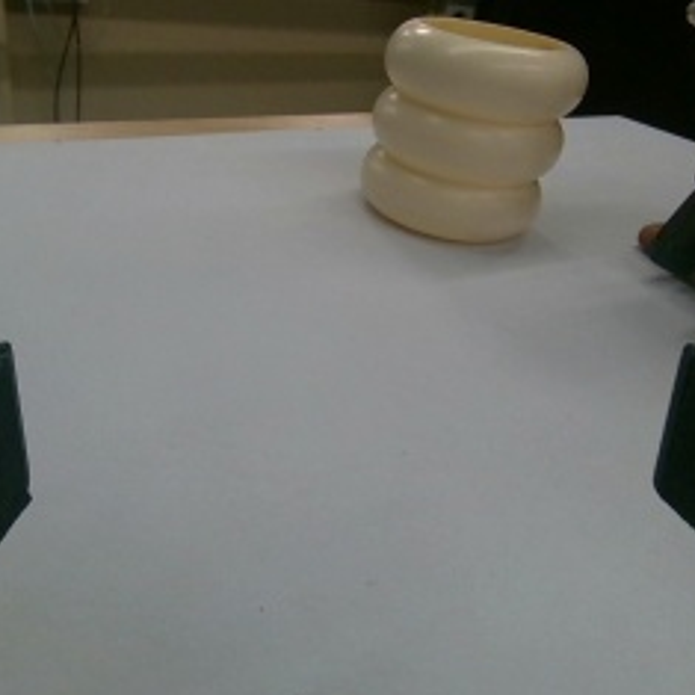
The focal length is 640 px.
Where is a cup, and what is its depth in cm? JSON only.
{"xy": [486, 81], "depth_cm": 29.9}
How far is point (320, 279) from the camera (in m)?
0.300
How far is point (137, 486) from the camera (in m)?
0.183
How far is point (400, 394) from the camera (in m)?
0.235
